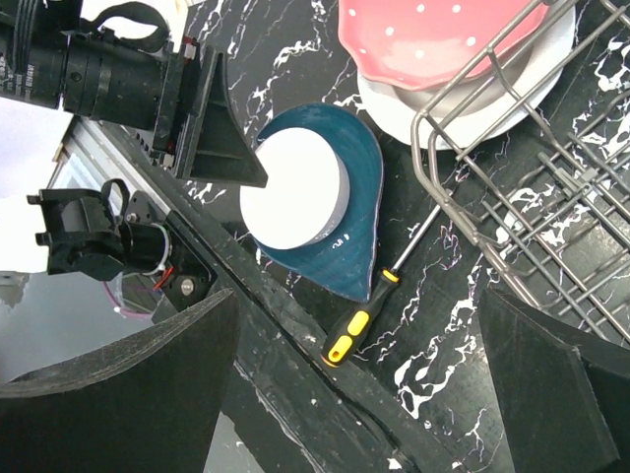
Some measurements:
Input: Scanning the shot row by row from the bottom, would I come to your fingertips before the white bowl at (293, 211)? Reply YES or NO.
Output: YES.
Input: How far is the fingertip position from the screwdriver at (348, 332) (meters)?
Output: I estimate 0.237 m.
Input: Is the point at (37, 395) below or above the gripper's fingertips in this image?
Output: In the image, the point at (37, 395) is below the gripper's fingertips.
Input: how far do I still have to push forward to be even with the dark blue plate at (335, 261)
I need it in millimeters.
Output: Looks like 164 mm.
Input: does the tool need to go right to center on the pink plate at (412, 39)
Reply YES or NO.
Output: YES.
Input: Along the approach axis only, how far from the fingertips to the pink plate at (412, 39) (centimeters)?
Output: Something like 27.8 cm.
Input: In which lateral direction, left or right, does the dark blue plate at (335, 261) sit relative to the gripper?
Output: Left, that's it.
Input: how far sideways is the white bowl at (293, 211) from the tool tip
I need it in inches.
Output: Best guess: 2.4 in left.
